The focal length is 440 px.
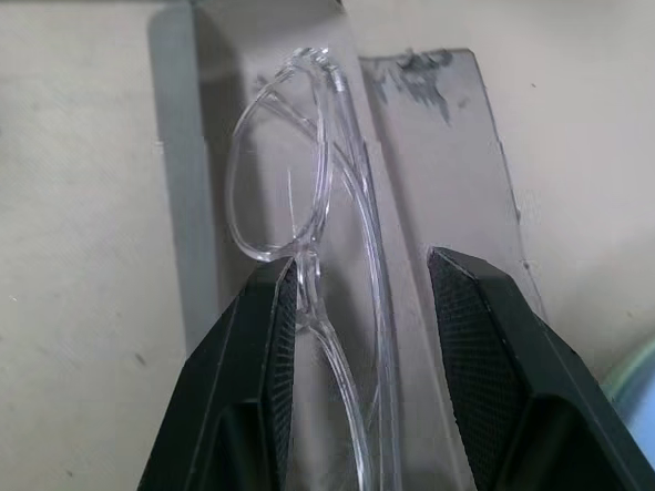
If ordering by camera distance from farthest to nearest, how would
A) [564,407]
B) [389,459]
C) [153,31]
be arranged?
[153,31], [389,459], [564,407]

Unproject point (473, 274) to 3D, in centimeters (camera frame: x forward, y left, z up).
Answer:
(7.8, -2.6, -0.5)

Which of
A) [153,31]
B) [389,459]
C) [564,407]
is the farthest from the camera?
[153,31]

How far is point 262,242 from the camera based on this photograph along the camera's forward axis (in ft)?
0.407

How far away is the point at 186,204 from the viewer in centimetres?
12.7

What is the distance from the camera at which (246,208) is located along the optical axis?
0.415 ft

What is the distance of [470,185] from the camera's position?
141mm

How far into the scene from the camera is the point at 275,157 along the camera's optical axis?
13.3cm

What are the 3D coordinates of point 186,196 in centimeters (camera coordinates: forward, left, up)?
(12.7, 4.1, 1.4)

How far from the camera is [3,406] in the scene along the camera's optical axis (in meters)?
0.114

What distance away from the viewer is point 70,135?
0.136m

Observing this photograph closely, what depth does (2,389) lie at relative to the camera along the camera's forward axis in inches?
4.54

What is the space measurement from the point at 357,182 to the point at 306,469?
0.259 feet

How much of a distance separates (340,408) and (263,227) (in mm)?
54

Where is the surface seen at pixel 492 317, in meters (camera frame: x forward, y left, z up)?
(0.068, -0.026, -0.011)

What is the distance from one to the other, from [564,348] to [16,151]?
0.503 feet

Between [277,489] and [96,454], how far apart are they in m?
0.073

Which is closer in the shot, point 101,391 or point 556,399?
point 556,399

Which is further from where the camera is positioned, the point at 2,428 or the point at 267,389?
the point at 2,428

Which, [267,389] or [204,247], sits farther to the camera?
[204,247]

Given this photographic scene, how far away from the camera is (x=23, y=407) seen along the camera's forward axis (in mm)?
115

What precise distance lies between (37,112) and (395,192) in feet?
0.380

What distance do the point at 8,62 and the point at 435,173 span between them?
141 mm
